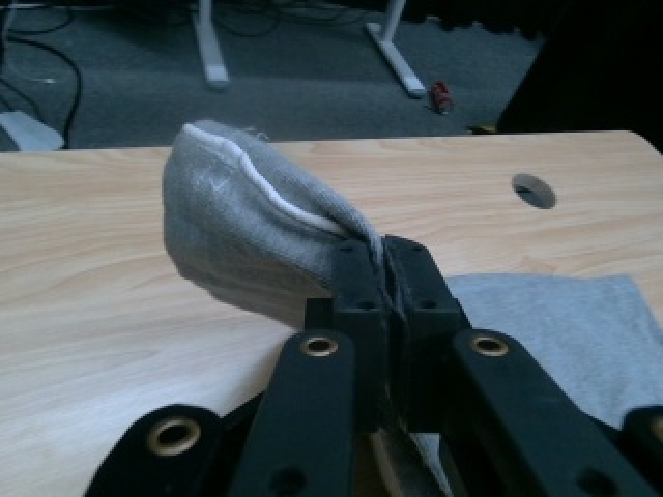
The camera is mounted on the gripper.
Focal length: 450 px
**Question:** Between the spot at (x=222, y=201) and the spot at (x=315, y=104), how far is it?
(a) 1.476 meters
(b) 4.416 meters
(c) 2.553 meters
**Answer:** a

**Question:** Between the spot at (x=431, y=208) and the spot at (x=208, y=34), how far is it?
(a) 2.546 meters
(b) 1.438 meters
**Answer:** b

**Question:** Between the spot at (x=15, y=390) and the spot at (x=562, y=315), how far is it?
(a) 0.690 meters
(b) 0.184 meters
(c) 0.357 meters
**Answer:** c

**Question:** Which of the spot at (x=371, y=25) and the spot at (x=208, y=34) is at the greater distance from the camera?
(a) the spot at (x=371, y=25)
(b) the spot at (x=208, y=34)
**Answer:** a

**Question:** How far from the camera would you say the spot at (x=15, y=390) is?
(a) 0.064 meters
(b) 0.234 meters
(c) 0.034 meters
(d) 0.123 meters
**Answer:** b

